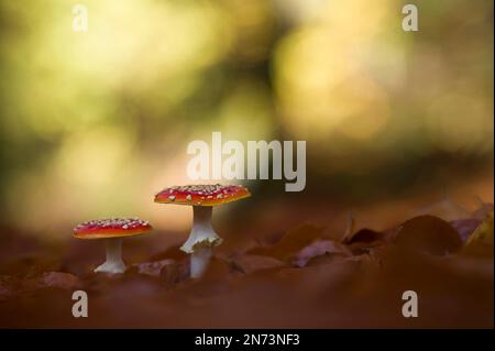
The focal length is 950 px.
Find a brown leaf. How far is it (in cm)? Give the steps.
Position in the image: (290, 242)
Edge pixels: (250, 253), (322, 229)
Size in the image = √((322 − 250)² + (253 − 229)²) = 76 px
Real size ≈ 8.3 cm
Distance from the camera = focal length × real size / size in the image = 950 × 8.3 / 76 = 103.8 cm
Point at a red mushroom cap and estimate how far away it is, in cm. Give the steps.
Position in the image: (202, 195)
Edge pixels: (155, 196), (250, 193)
Size in the image = √((250 − 155)² + (196 − 193)²) = 95 px
Real size ≈ 9.6 cm
Distance from the camera = focal length × real size / size in the image = 950 × 9.6 / 95 = 96.0 cm
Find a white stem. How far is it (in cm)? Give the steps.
Position in the image: (200, 240)
Edge pixels: (197, 276), (205, 206)
Size in the image = √((205 − 197)² + (276 − 206)²) = 70 px
Real size ≈ 7.4 cm
Distance from the camera = focal length × real size / size in the image = 950 × 7.4 / 70 = 100.4 cm
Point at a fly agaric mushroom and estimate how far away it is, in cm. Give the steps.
Position in the image: (201, 217)
Edge pixels: (194, 277), (205, 185)
Size in the image = √((205 − 194)² + (277 − 185)²) = 93 px
Real size ≈ 9.6 cm
Distance from the camera = focal length × real size / size in the image = 950 × 9.6 / 93 = 98.1 cm
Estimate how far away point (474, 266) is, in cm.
95.0
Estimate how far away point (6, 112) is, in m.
1.024
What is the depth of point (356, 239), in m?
1.054
